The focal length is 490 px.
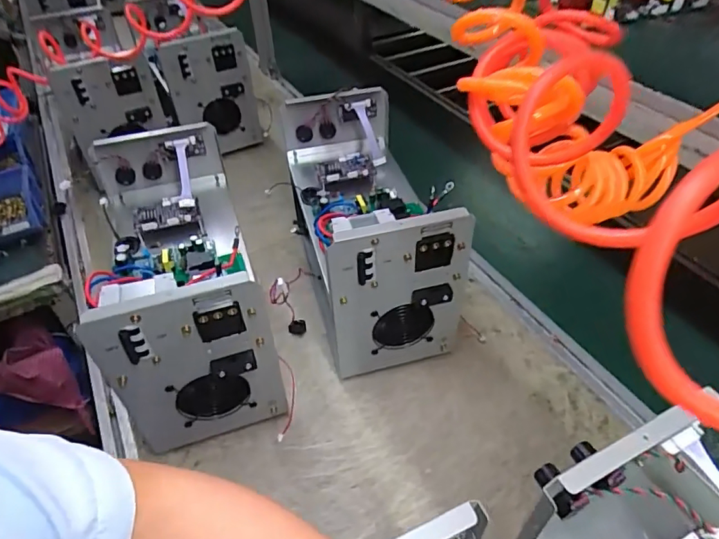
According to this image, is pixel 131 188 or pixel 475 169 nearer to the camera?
pixel 131 188

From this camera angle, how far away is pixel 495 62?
13.10 inches

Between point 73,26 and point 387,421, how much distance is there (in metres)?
1.17

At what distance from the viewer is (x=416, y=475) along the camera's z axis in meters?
0.64

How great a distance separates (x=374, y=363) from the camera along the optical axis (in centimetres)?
71.7

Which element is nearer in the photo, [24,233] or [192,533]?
[192,533]

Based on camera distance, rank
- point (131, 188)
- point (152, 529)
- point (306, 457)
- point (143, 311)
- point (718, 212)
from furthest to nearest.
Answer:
1. point (131, 188)
2. point (306, 457)
3. point (143, 311)
4. point (152, 529)
5. point (718, 212)

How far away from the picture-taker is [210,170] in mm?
798

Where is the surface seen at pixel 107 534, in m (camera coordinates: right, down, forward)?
(-0.129, 0.136, 0.252)

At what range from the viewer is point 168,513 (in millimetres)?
273

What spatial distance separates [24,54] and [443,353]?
6.651 ft

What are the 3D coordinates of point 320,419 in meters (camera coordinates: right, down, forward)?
(-0.054, 0.210, 0.692)

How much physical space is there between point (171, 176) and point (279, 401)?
39.5 cm

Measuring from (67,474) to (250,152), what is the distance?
100.5cm

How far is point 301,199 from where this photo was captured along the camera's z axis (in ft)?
2.55

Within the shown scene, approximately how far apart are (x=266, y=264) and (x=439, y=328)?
402 millimetres

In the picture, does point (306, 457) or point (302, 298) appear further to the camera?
point (302, 298)

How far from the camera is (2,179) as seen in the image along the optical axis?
3.310ft

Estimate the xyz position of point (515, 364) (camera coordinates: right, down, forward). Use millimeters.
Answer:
(236, 144, 746)

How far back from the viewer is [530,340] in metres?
0.78

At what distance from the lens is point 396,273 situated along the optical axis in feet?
1.97

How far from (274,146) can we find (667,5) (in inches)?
32.01

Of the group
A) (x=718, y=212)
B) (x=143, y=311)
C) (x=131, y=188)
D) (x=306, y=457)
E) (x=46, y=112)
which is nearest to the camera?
(x=718, y=212)
